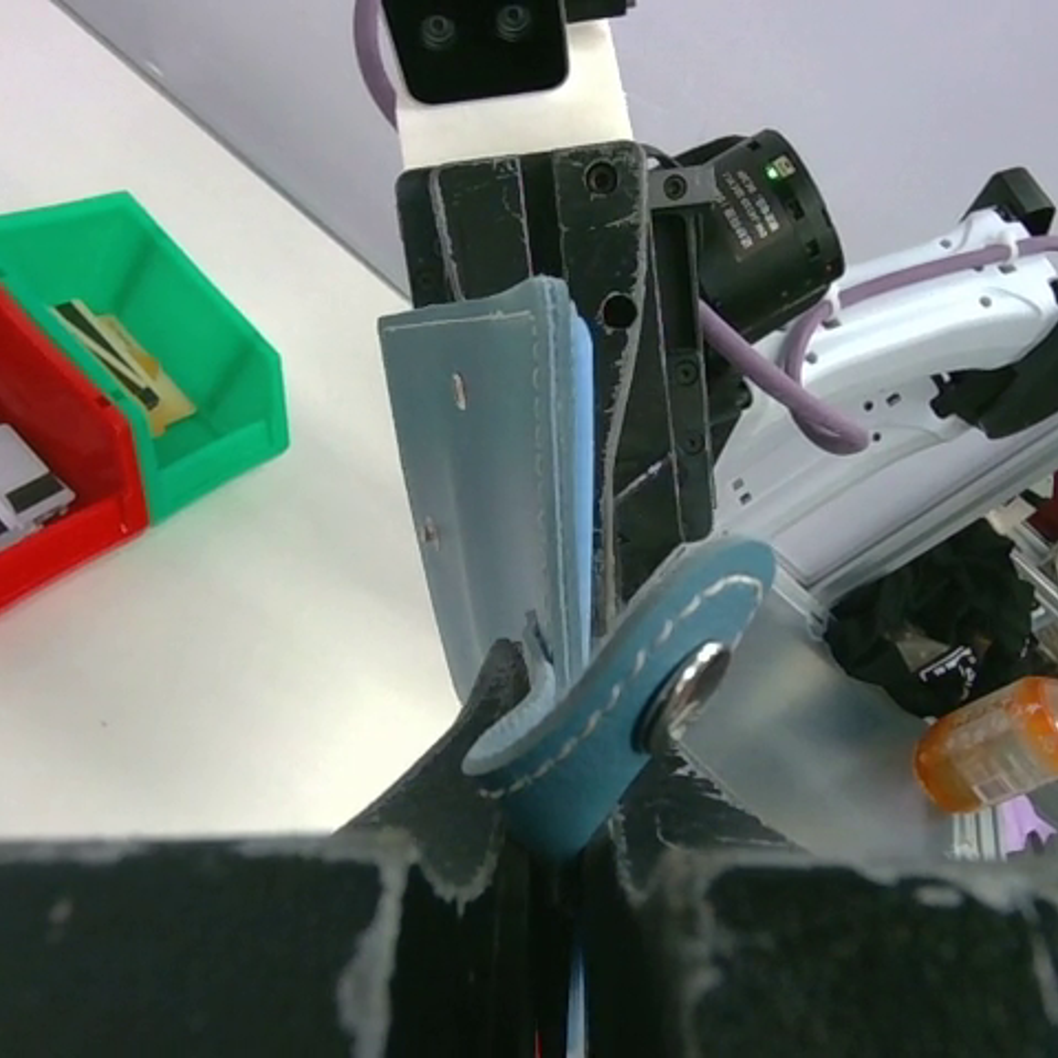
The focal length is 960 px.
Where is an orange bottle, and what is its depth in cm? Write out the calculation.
Position in the image: (1010, 743)
Endpoints: (1003, 688), (1046, 784)
Apparent size = √((1046 − 1003)² + (784 − 688)²) = 105 px
True size ≈ 9.3 cm
Distance from the camera = focal length × true size ÷ apparent size = 960 × 9.3 ÷ 105 = 85.0 cm
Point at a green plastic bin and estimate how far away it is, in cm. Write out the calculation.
Position in the image: (89, 252)
Endpoints: (53, 205), (240, 472)
Apparent size = √((240 − 53)² + (472 − 205)²) = 326 px
True size ≈ 18.5 cm
Distance from the camera = focal length × true size ÷ apparent size = 960 × 18.5 ÷ 326 = 54.5 cm
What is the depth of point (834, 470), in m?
0.571
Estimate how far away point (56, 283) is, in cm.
58.0
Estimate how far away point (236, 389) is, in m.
0.610
